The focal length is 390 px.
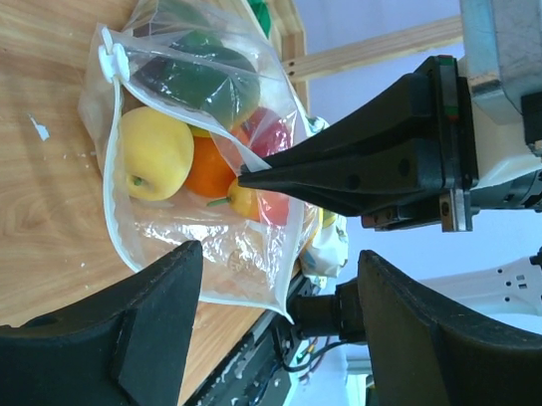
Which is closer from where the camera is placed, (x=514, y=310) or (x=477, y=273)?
(x=514, y=310)

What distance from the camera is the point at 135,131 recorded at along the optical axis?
250mm

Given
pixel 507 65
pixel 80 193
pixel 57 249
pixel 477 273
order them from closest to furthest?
pixel 507 65, pixel 57 249, pixel 80 193, pixel 477 273

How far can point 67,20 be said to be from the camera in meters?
0.269

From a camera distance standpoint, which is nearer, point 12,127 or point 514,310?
point 12,127

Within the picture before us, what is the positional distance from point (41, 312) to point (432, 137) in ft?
0.737

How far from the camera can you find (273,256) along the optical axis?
1.021 feet

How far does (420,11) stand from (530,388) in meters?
0.883

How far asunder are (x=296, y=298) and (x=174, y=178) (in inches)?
15.31

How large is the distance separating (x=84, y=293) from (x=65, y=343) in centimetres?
21.4

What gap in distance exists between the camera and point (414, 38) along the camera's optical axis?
2.130 feet

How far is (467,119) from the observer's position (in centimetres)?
16.6

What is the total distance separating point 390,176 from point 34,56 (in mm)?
224

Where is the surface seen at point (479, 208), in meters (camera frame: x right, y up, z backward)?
(0.104, -0.003, -0.191)

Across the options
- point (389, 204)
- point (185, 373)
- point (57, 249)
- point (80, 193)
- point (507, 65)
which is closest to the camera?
point (507, 65)

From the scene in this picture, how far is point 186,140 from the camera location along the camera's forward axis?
0.273m

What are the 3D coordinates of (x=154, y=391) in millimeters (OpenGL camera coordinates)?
(-29, -47, -96)

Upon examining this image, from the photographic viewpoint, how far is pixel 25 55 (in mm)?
234

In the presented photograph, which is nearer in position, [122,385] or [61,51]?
[122,385]

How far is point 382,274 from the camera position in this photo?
0.111m

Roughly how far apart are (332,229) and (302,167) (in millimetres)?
444

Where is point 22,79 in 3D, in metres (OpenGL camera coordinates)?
(-0.146, 0.073, -0.230)

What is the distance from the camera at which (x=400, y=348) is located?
0.091 m
